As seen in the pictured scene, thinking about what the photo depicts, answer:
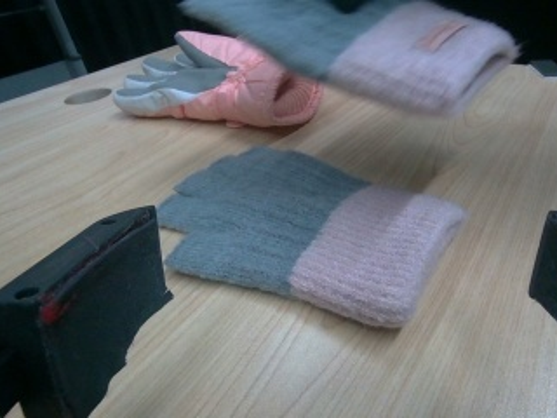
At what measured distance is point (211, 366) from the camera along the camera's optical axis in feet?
0.480

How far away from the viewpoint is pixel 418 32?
16.8 centimetres

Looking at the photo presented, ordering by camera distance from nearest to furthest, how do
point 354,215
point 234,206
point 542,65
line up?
point 354,215 → point 234,206 → point 542,65

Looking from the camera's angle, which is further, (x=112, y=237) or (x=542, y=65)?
(x=542, y=65)

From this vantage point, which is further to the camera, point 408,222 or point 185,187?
point 185,187

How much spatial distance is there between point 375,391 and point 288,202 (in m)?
0.105

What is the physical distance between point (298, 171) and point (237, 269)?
80 mm

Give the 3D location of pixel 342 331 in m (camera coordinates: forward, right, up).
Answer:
(0.150, 0.026, -0.049)

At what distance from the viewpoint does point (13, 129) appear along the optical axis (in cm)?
38.1

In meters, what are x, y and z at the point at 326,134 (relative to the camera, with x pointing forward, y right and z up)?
(0.293, 0.038, 0.058)

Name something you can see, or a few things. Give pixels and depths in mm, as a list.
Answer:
- pink cuff (375, 256): 161 mm

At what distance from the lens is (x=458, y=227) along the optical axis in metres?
0.188

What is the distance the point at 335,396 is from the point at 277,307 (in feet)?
0.152

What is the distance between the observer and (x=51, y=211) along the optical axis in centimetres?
25.2

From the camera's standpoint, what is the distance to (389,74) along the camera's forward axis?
15.4 centimetres

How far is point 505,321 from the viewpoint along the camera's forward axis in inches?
5.62

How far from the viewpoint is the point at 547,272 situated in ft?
0.270

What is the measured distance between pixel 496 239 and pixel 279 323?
11.5 centimetres
